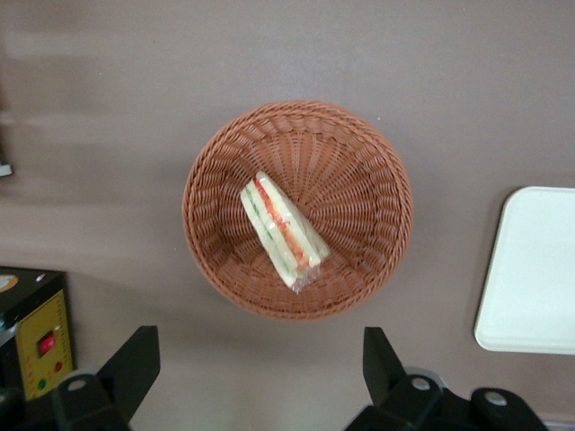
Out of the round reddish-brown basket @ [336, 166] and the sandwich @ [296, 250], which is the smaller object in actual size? sandwich
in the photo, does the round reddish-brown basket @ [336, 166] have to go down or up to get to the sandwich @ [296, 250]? down
